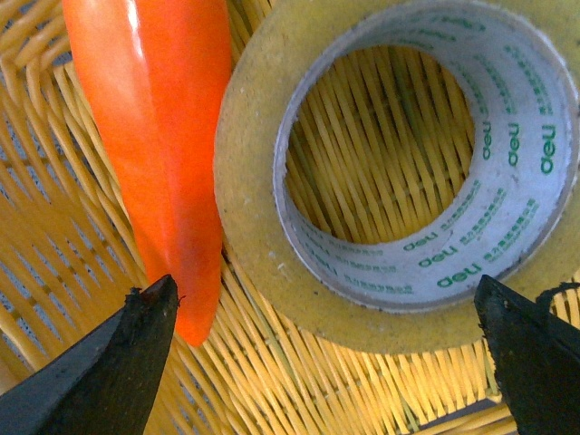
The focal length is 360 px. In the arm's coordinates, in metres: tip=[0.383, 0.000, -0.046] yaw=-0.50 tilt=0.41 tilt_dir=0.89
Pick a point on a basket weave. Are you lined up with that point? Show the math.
Basket weave: pixel (263, 376)
Spot straight below the gripper: (325, 288)
Error right in the image ≈ -0.015 m
Error up in the image ≈ -0.062 m
Image right, in the arm's axes = (cos(yaw), sin(yaw)) = (cos(-0.50), sin(-0.50)) = (0.878, -0.479)
Image up, in the arm's axes = (-sin(yaw), cos(yaw)) = (0.479, 0.878)
Move = error right × image right + error up × image up = -0.015 × (0.878, -0.479) + (-0.062) × (0.479, 0.878) = (-0.043, -0.047) m
Goal = tip + move = (0.383, 0.000) + (-0.043, -0.047) = (0.340, -0.047) m
Distance to move = √((-0.043)² + (-0.047)²) = 0.064 m
Lined up (within 0.02 m)? 0.064 ≥ 0.02, so no
